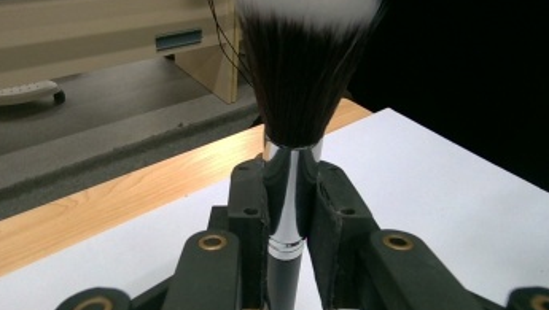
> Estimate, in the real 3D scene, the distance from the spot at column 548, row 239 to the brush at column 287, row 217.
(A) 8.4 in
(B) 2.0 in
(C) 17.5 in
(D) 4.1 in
C
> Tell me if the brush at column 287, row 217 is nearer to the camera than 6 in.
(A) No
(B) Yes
B
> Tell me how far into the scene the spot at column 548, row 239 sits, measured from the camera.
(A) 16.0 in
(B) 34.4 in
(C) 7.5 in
A
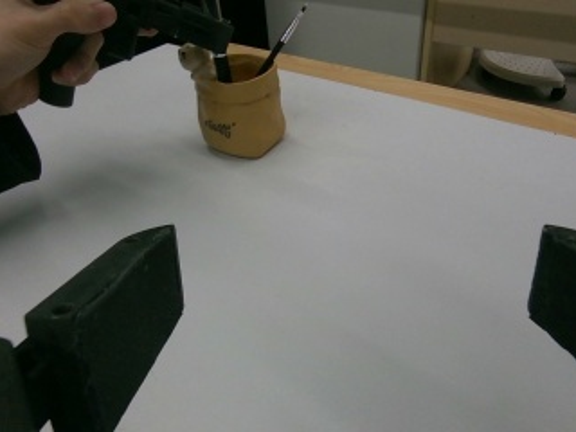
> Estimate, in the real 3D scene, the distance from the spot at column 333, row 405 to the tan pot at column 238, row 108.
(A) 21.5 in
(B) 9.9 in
B
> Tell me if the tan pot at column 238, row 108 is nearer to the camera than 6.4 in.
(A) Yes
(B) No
B
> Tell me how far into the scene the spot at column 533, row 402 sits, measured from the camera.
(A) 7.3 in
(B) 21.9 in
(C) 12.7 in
A
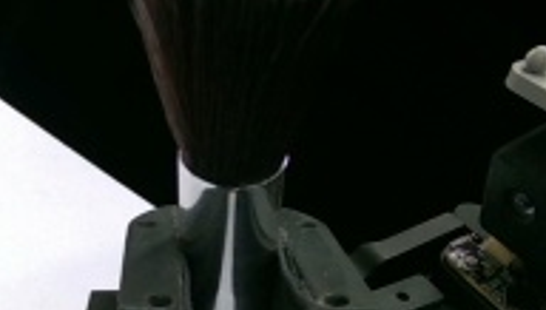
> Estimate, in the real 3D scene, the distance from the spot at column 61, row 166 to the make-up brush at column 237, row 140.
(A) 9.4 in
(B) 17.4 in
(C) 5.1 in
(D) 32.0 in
B
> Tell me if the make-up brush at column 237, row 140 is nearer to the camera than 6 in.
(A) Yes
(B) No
A
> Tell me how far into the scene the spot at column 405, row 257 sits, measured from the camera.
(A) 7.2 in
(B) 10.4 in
A
